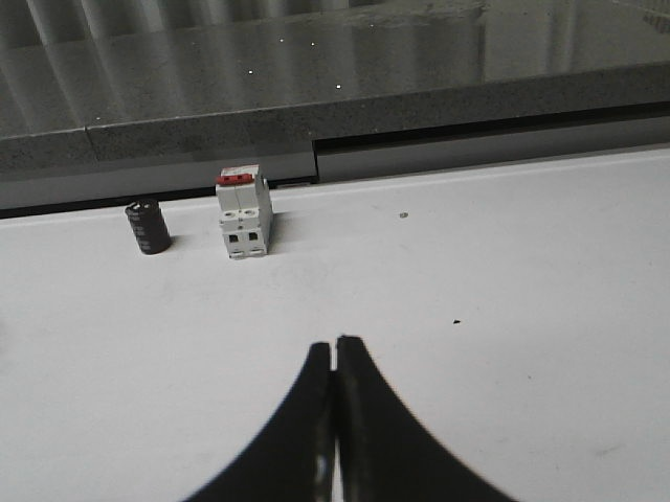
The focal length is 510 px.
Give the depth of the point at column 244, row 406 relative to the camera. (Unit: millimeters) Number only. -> 326
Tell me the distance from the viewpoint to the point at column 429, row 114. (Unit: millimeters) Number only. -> 518
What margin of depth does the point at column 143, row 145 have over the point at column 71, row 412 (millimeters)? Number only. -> 195
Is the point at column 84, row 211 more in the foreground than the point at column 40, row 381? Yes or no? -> no
